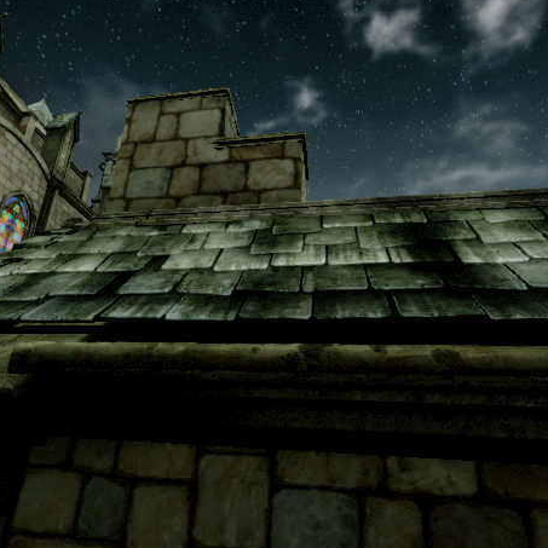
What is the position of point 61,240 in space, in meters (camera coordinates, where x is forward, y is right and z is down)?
(3.71, -2.08, -0.33)

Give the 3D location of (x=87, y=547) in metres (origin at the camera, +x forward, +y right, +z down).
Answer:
(1.72, -0.86, 1.26)

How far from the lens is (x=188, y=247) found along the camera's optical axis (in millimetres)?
3298

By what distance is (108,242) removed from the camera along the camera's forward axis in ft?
11.7

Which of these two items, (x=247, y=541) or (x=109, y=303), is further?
(x=109, y=303)

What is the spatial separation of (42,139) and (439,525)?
2971 centimetres

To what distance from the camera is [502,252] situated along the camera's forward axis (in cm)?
274

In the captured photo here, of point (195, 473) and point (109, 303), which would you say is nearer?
point (195, 473)

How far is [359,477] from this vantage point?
168 cm

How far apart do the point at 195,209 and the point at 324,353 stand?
112 inches

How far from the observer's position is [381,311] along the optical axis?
212 centimetres

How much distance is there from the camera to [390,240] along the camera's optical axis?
3.05 meters

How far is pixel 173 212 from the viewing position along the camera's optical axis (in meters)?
4.05

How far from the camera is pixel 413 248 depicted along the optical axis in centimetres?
292

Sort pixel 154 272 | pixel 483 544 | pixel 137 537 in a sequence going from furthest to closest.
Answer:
pixel 154 272 → pixel 137 537 → pixel 483 544

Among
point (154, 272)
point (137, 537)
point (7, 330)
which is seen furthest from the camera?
point (154, 272)

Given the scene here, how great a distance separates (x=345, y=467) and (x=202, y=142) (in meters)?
3.91

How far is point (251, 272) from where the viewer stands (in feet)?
9.15

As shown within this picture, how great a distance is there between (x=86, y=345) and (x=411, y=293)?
1.81 metres

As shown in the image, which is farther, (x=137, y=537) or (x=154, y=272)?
(x=154, y=272)

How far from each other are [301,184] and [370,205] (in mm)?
808

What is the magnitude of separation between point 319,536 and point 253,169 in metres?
3.54

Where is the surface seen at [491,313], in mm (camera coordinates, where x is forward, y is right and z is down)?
(2007, 1101, 205)
